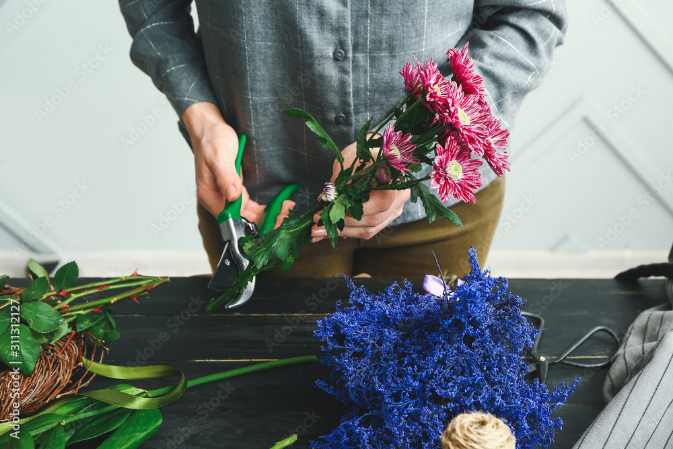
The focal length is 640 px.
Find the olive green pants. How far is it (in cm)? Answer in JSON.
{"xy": [391, 244], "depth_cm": 84.4}
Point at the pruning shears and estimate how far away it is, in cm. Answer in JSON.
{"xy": [237, 232], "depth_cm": 70.5}
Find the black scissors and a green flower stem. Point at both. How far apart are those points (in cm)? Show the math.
Black scissors: at (561, 359), depth ≈ 68.7 cm
Green flower stem: at (239, 371), depth ≈ 65.7 cm
Difference in the image plane ≈ 34.1 cm
Depth difference = 68.7 - 65.7 = 3.0 cm
Distance = sqrt(difference in the image plane^2 + depth difference^2) = sqrt(34.1^2 + 3.0^2) = 34.2 cm
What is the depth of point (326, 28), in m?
0.70
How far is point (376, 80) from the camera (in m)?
0.74
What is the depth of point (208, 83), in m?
0.81
